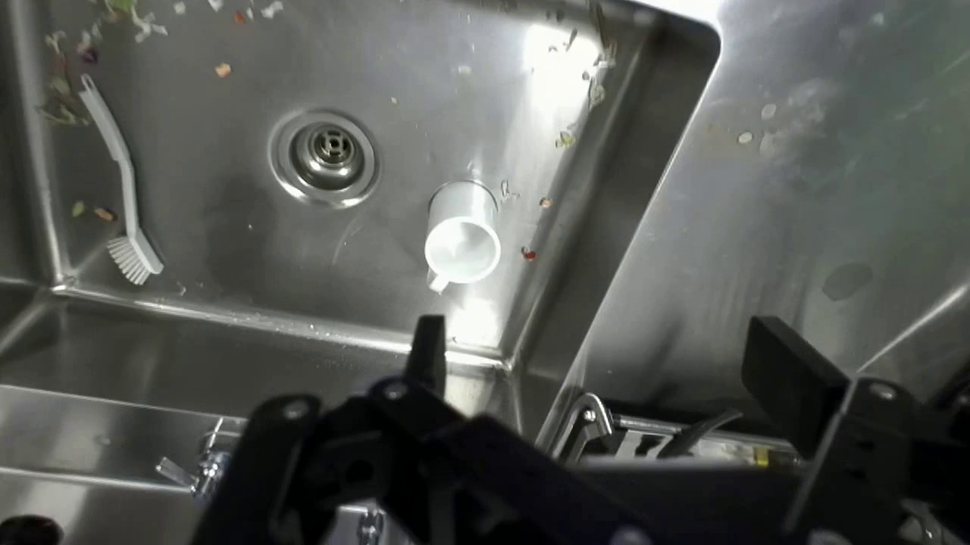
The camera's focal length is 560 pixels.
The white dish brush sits 681 millimetres from the camera.
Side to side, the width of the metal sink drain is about 122 millimetres.
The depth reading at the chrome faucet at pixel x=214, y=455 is 634 millimetres.
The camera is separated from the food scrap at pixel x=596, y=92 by 613 millimetres.
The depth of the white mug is 622 millimetres.
